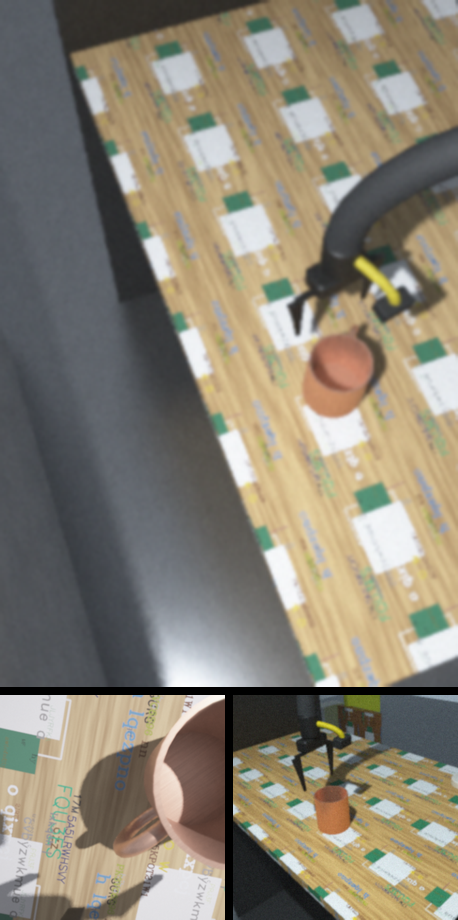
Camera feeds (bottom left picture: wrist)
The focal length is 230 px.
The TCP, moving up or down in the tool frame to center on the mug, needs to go 52 millimeters up.
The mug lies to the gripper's right.
